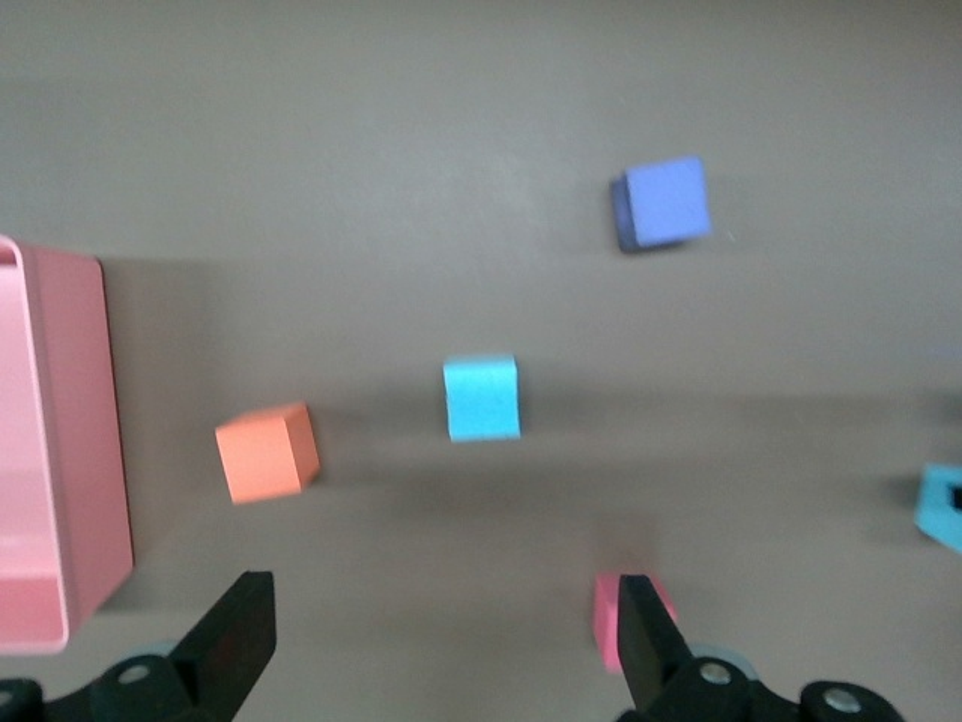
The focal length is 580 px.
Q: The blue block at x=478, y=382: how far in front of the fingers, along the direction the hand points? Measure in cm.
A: About 31.0 centimeters.
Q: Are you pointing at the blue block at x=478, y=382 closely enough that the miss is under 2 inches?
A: Yes
